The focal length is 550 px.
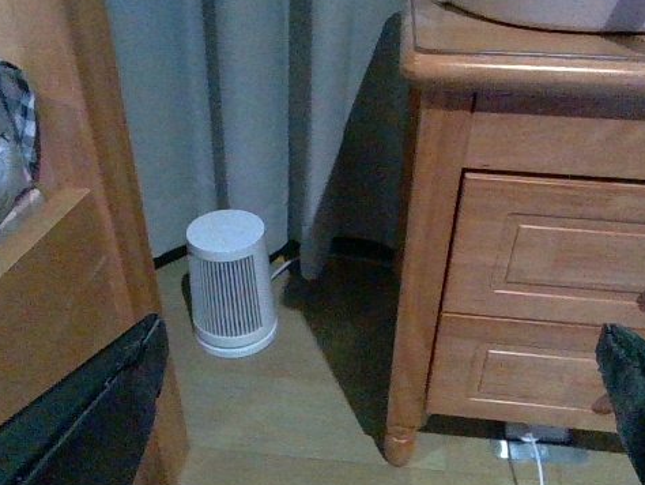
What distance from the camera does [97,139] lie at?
39.6 centimetres

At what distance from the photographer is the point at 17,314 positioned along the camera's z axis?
33.4 centimetres

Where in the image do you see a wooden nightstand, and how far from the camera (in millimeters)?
(551,245), 446 millimeters

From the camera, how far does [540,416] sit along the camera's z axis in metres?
0.583

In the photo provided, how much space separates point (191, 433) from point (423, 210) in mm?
445

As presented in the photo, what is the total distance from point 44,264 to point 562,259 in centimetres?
39.6

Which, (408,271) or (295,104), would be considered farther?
(295,104)

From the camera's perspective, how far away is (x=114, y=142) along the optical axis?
426 millimetres

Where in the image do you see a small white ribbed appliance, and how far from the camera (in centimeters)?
[232,282], 77.0 centimeters

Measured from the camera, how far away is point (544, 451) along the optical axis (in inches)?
25.89

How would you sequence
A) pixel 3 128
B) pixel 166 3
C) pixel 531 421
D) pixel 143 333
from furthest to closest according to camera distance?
pixel 166 3
pixel 531 421
pixel 3 128
pixel 143 333

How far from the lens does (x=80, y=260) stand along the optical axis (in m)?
0.405

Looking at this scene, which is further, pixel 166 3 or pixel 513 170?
pixel 166 3

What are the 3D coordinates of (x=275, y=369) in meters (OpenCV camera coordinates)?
(-0.067, 0.181, 0.782)

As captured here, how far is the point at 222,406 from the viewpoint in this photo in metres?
0.729

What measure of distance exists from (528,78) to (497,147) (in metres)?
0.059

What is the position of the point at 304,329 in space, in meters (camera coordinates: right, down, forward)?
(-0.028, 0.134, 0.850)

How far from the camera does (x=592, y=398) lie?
554mm

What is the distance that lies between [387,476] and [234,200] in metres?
0.481
